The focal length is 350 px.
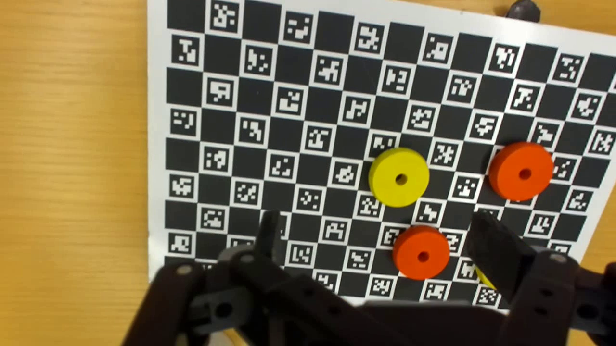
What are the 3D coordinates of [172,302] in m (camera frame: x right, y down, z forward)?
(-0.036, 0.033, 0.093)

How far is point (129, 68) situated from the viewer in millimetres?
212

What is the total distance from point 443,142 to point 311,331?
0.17 meters

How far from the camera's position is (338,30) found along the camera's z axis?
19.5 centimetres

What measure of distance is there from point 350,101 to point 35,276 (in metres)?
0.24

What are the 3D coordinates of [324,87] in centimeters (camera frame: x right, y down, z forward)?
(0.9, -5.1, 20.5)

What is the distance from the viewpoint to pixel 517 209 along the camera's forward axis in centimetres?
23.6

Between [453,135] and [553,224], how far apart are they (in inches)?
3.96

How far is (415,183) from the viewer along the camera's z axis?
0.21 meters

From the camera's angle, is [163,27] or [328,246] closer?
[163,27]

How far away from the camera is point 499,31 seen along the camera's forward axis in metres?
0.20

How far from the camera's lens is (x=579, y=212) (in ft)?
0.79

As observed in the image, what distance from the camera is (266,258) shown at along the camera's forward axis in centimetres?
11.6

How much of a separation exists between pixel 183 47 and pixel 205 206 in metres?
0.10

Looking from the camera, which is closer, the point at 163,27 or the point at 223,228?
the point at 163,27

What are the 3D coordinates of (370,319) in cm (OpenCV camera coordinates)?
(1.4, 3.2, 7.9)

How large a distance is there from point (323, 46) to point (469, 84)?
8.9 centimetres

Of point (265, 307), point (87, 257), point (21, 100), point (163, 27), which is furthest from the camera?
point (87, 257)

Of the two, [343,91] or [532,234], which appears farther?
[532,234]

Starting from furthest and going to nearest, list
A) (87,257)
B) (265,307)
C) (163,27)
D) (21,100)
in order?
(87,257) > (21,100) > (163,27) > (265,307)

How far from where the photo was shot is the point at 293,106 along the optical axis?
207 millimetres

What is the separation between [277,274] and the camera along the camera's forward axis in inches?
4.10

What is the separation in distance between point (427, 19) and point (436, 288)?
179 millimetres
